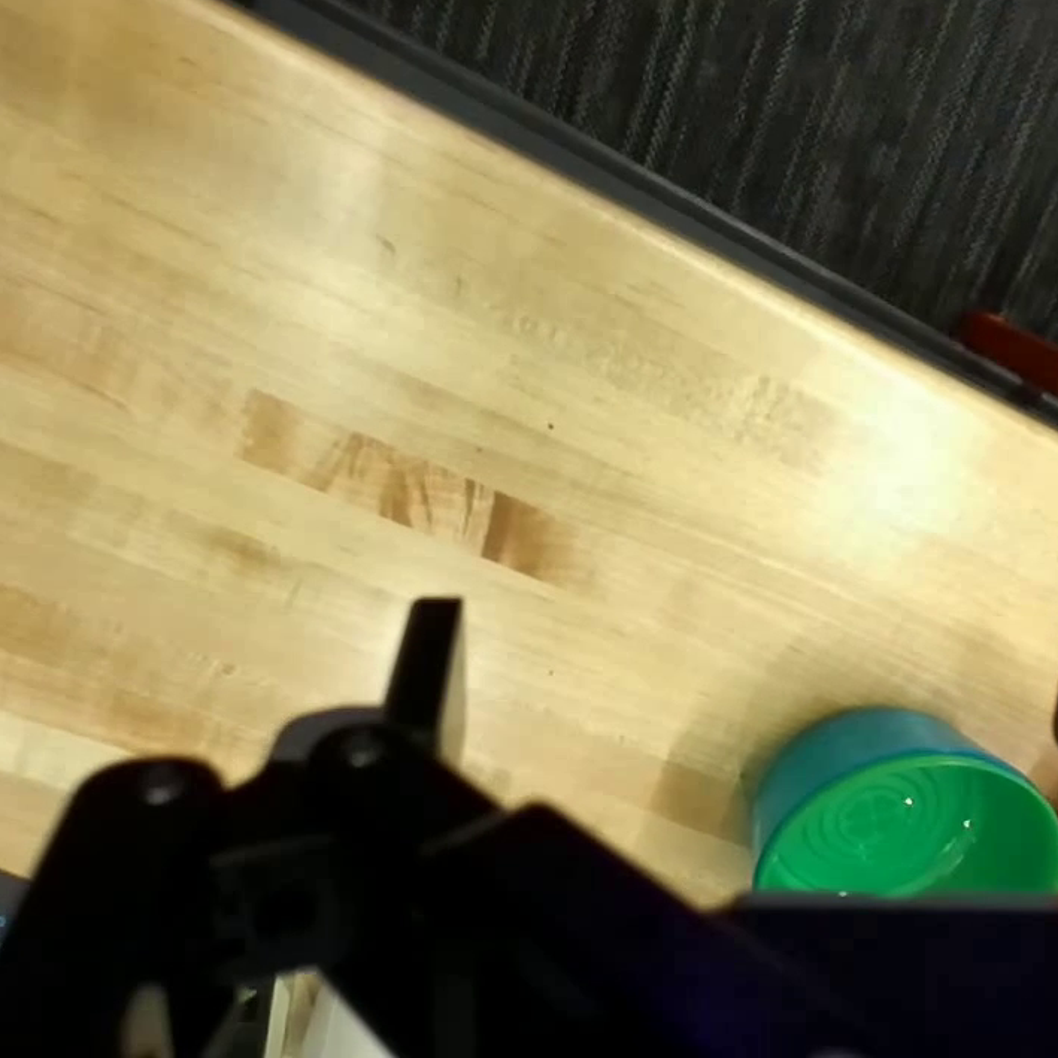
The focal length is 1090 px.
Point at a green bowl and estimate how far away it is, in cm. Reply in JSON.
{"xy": [896, 814], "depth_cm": 45.2}
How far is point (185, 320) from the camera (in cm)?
35.9
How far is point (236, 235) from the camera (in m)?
0.349
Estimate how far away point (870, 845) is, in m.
0.457
